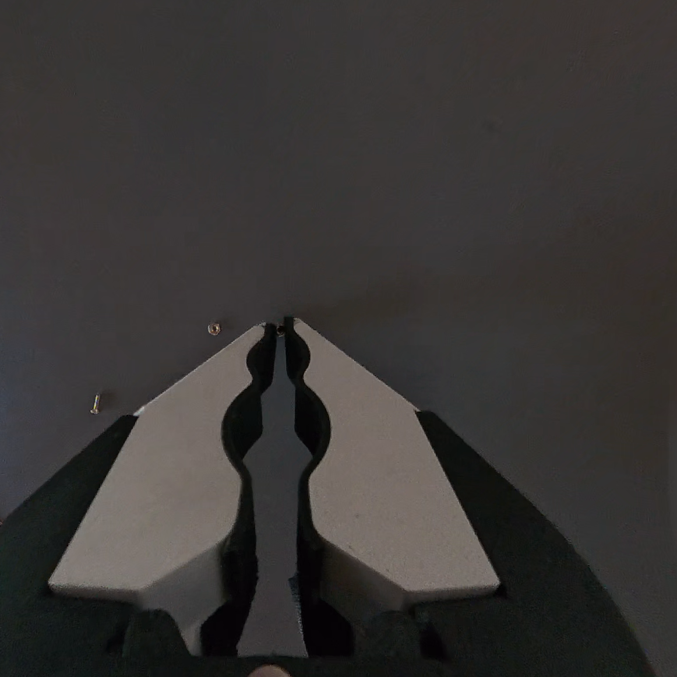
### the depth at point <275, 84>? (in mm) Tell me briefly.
Point <275, 84> sits 145 mm from the camera.

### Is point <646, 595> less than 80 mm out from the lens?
no

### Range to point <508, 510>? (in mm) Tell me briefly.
The depth of point <508, 510> is 77 mm.

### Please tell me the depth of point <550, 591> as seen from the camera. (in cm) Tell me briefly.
From the lens, point <550, 591> is about 7 cm away.

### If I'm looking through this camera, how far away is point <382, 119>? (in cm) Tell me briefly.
Point <382, 119> has a depth from the camera of 14 cm.

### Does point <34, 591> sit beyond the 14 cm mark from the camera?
no

